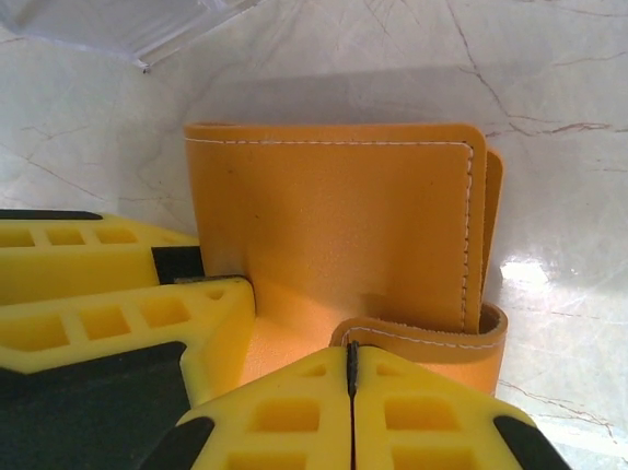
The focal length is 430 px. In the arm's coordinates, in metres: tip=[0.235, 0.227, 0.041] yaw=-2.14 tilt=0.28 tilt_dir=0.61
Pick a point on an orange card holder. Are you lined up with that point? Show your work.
Orange card holder: pixel (356, 228)
Going straight down, the gripper lands at: (360, 348)
Gap right in the picture ≈ -0.002 m
Gap up in the picture ≈ 0.027 m
Picture right, in the arm's axes = (cos(yaw), sin(yaw)) = (cos(-2.14), sin(-2.14)) = (-0.539, -0.842)
Picture up, in the arm's axes = (-sin(yaw), cos(yaw)) = (0.842, -0.539)
Move = gap right * picture right + gap up * picture up = -0.002 * (-0.539, -0.842) + 0.027 * (0.842, -0.539) = (0.024, -0.013) m
Target = tip + move = (0.235, 0.227) + (0.024, -0.013) = (0.259, 0.214) m
Length of the move = sqrt(0.024^2 + (-0.013)^2) = 0.027 m
Lined up (within 0.02 m)? 0.027 >= 0.02, so no
